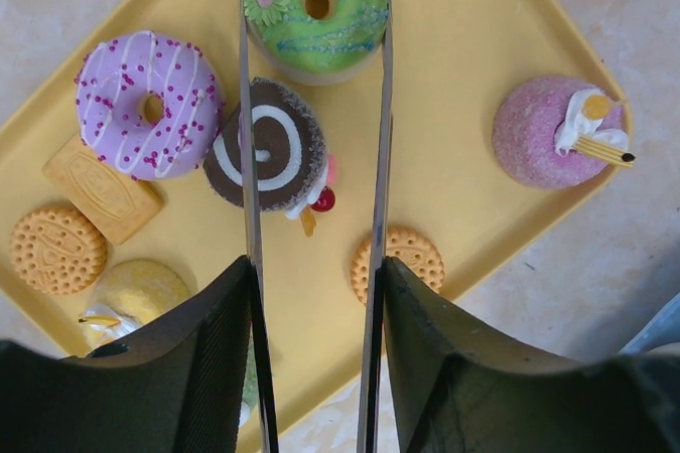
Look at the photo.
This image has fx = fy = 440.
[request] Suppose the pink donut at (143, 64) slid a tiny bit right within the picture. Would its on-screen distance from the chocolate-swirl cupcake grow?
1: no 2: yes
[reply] 1: no
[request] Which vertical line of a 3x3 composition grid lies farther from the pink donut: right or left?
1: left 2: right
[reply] 2: right
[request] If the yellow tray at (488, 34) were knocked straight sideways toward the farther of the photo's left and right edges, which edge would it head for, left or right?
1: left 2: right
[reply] 1: left
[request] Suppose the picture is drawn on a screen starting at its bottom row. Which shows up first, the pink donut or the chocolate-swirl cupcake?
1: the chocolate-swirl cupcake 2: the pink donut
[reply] 1: the chocolate-swirl cupcake
